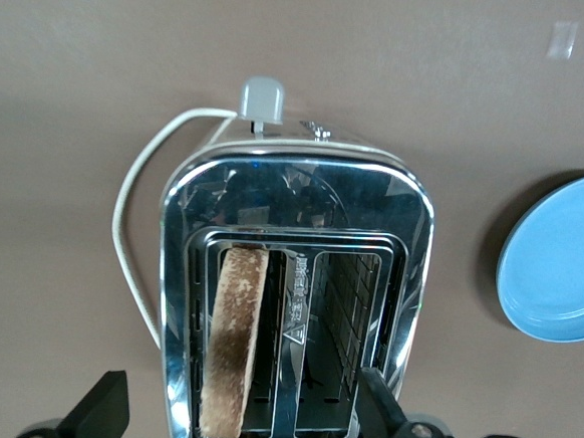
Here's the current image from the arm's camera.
In this photo, the way the blue plate at (x=542, y=274) must go, left or right, to reach the toaster is left.
Pushing the blue plate at (x=542, y=274) to the toaster moves it, in depth from the camera, closer
the on-screen vertical direction for getting the blue plate at (x=542, y=274) to the toaster is up
